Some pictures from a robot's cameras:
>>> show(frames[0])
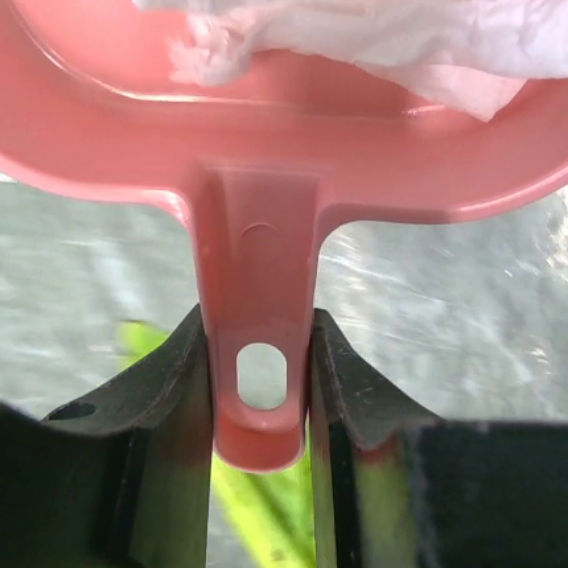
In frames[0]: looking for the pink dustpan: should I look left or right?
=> left
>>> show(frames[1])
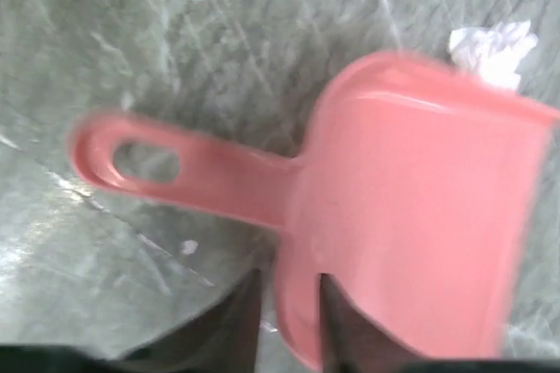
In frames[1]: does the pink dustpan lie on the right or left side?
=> right
